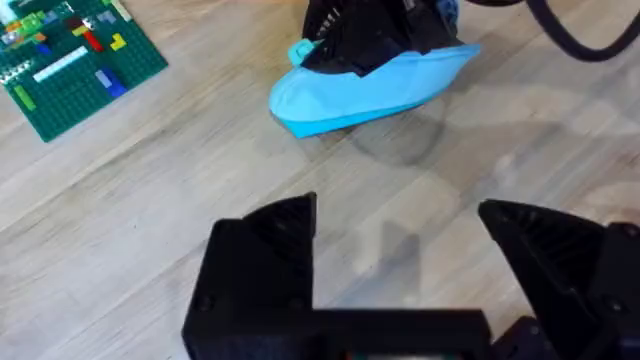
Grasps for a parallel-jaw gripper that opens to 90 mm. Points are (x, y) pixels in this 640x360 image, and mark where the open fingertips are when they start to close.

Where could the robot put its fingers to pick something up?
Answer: [[97, 90], [125, 72]]

